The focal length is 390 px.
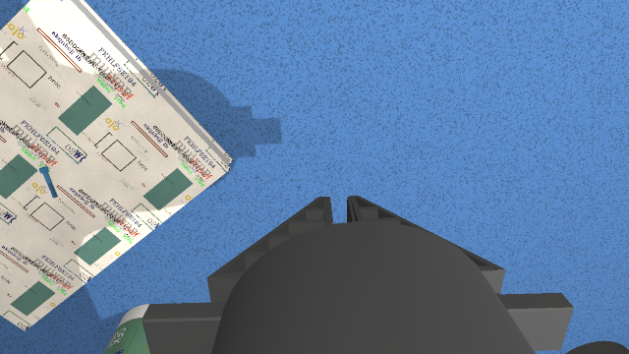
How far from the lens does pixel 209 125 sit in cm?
26.0

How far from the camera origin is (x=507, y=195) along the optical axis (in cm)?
29.7

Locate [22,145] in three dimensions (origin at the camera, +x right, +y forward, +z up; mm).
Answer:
(-178, 238, 19)

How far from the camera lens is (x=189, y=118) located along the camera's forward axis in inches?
10.02

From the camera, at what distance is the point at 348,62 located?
25.1cm

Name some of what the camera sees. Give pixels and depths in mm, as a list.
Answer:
- book (88,151): 243 mm
- bolt (48,180): 244 mm

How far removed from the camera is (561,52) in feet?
0.850

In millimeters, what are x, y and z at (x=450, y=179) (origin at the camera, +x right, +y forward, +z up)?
(100, 289, -2)

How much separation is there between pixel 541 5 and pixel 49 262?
367 mm

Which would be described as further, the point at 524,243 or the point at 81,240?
the point at 524,243

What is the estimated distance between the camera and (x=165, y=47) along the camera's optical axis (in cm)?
23.9

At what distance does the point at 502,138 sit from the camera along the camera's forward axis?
279mm

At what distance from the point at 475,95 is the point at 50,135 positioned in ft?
0.895

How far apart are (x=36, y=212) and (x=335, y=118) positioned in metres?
0.206

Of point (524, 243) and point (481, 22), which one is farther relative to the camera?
point (524, 243)

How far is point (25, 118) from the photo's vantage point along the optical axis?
0.763 ft

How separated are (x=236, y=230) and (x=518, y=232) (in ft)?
0.727

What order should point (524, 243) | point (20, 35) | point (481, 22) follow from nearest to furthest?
point (20, 35), point (481, 22), point (524, 243)
